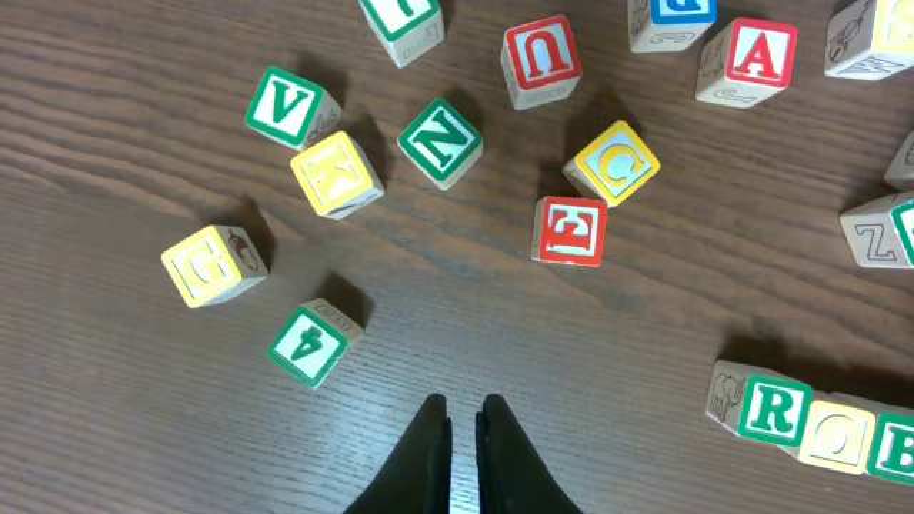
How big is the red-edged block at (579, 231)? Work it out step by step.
Physical span ≈ 3.2 cm
Edges: (535, 227), (604, 234)
Apparent span = √((604 − 535)² + (234 − 227)²) = 69 px
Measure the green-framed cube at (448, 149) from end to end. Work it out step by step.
Physical span ≈ 3.2 cm
Edges: (416, 119), (467, 167)
Apparent span = √((467 − 416)² + (167 − 119)²) = 70 px
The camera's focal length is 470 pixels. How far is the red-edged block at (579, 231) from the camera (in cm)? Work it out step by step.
Distance from the camera = focal length × physical span ÷ apparent span = 470 × 3.2 ÷ 69 = 21.8 cm
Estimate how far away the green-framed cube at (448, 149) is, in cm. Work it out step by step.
Distance from the camera = focal length × physical span ÷ apparent span = 470 × 3.2 ÷ 70 = 21.5 cm
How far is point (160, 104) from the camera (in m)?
0.247
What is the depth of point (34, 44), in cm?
24.9
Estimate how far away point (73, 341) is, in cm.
25.0
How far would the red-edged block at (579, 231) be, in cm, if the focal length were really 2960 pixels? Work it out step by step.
Distance from the camera = focal length × physical span ÷ apparent span = 2960 × 3.2 ÷ 69 = 137.3 cm
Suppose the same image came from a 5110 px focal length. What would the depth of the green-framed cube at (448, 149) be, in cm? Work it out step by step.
Distance from the camera = focal length × physical span ÷ apparent span = 5110 × 3.2 ÷ 70 = 233.6 cm
